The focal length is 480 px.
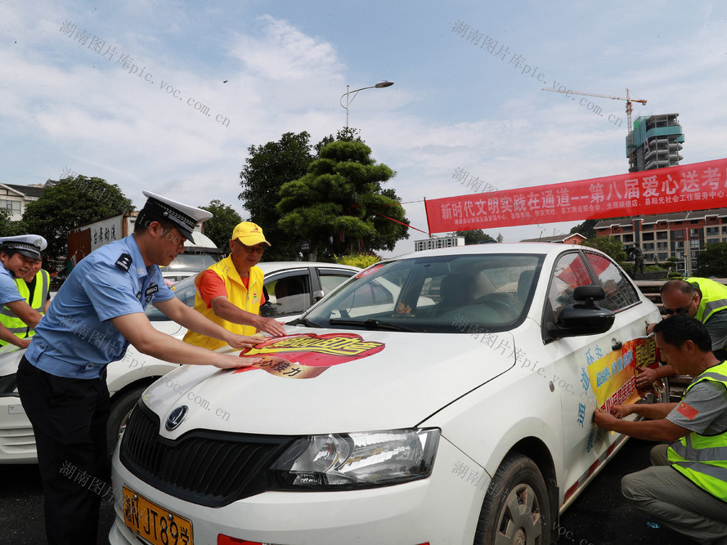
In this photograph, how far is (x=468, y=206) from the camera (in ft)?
39.6

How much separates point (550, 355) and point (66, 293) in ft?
6.97

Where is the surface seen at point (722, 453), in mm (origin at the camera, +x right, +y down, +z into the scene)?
(1685, 852, 2293)

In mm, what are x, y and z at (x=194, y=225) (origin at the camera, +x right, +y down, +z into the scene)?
(-783, -216, 2230)

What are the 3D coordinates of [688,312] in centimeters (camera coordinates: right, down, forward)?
(235, 29, 353)

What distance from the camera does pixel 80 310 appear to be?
2.08m

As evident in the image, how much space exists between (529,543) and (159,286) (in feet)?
6.58

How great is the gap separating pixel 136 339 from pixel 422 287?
1495 millimetres

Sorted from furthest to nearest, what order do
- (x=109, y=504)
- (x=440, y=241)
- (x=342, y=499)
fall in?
(x=440, y=241)
(x=109, y=504)
(x=342, y=499)

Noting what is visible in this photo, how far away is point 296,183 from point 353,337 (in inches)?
743

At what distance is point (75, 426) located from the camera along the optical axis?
2.11m

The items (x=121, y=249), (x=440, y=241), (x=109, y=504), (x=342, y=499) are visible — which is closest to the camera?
(x=342, y=499)

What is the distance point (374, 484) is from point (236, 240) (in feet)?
7.44

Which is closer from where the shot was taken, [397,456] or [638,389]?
[397,456]

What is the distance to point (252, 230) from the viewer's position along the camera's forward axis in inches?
133

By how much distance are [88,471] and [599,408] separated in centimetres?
248

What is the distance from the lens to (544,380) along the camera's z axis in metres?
2.01

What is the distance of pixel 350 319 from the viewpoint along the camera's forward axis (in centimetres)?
264

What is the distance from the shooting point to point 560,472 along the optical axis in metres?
2.08

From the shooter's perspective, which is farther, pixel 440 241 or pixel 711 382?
pixel 440 241

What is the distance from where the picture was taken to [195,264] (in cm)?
1069

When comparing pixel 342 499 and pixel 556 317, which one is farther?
pixel 556 317

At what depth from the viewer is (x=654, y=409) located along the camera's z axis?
8.94 ft
